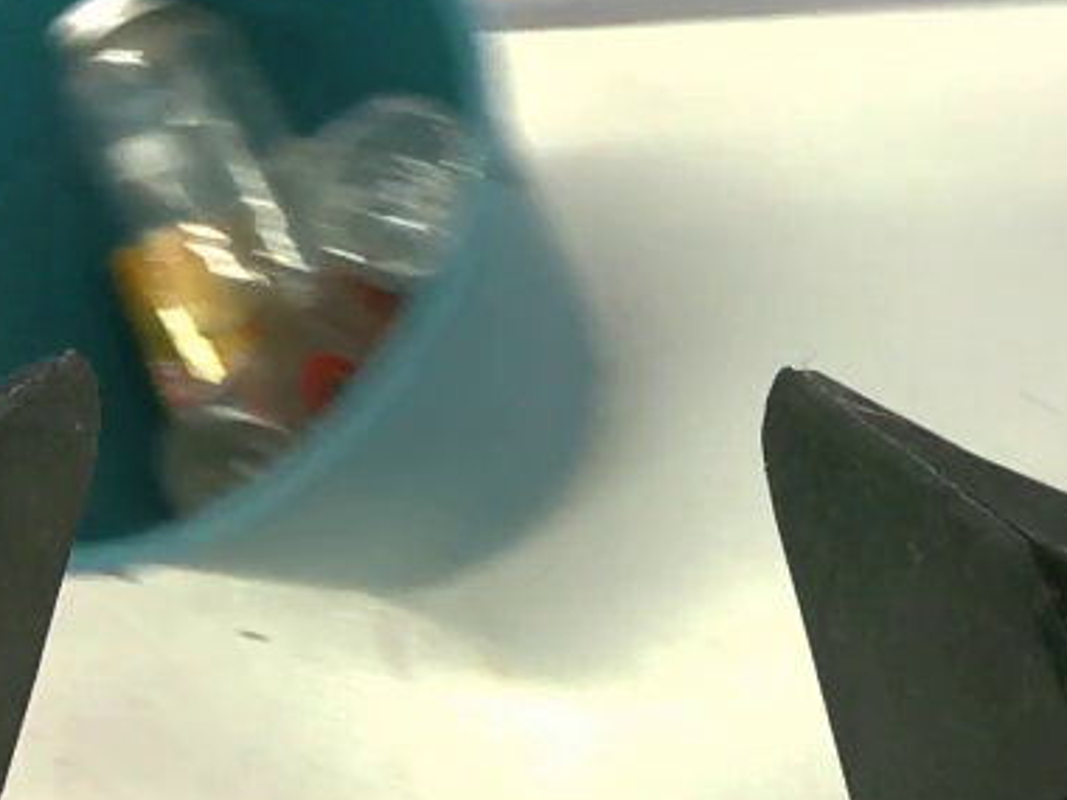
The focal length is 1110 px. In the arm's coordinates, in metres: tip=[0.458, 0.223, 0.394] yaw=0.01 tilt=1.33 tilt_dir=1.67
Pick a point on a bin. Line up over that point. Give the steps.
Bin: at (405, 517)
Where the gripper would land: (745, 648)
Error right in the picture: about -0.097 m
Error up in the picture: about 0.033 m
Picture right, in the arm's axes = (cos(yaw), sin(yaw)) = (cos(0.01), sin(0.01)) = (1.000, 0.010)
Picture up, in the arm's axes = (-sin(yaw), cos(yaw)) = (-0.010, 1.000)
Move = error right * picture right + error up * picture up = -0.097 * (1.000, 0.010) + 0.033 * (-0.010, 1.000) = (-0.097, 0.032) m
Target = tip + move = (0.458, 0.223) + (-0.097, 0.032) = (0.361, 0.255) m
Length of the move = sqrt((-0.097)^2 + 0.032^2) = 0.102 m
Already lined up (within 0.02 m)? 0.102 >= 0.02, so no
